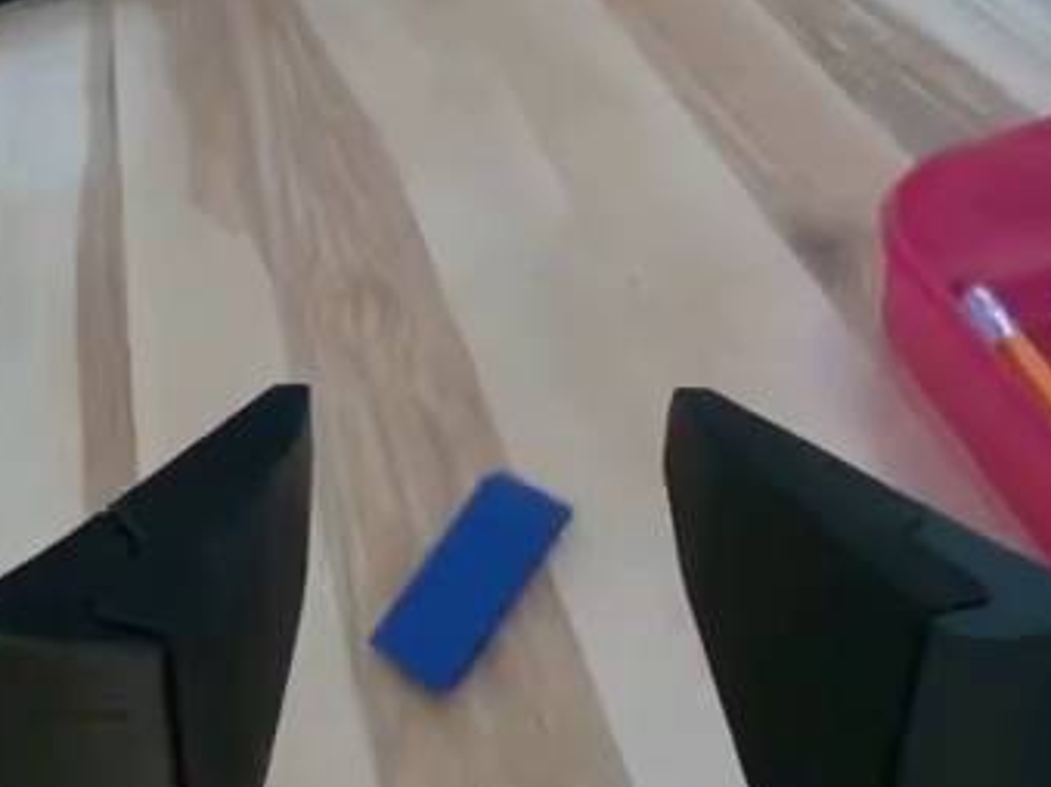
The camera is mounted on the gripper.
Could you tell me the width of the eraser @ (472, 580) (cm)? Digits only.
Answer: 2.3
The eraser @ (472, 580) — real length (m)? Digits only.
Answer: 0.051
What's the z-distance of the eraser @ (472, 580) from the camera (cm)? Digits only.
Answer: 21.8
